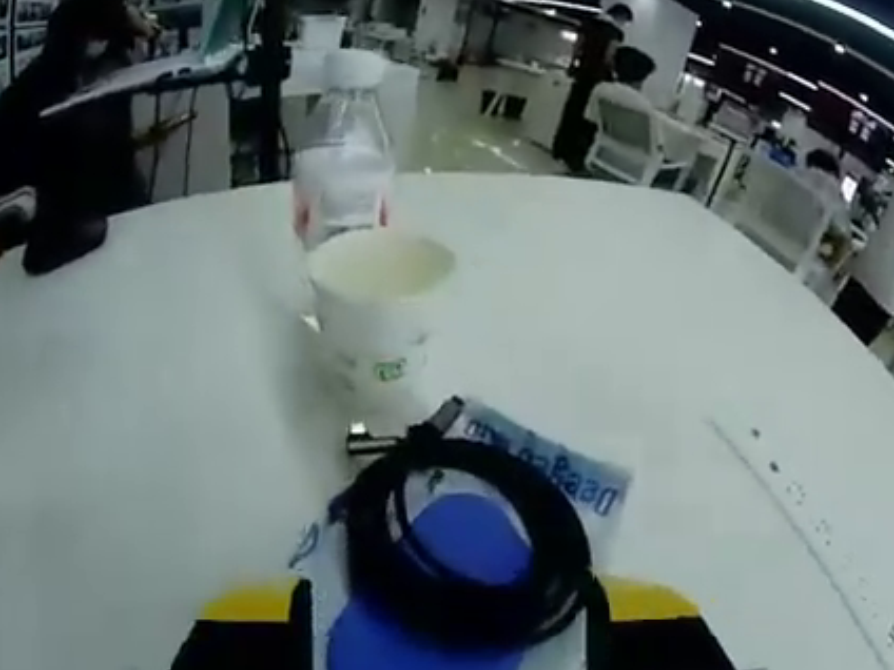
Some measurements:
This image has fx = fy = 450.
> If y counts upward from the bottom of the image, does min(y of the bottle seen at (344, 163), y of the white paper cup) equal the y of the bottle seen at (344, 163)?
no
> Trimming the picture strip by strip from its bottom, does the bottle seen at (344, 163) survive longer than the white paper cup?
yes
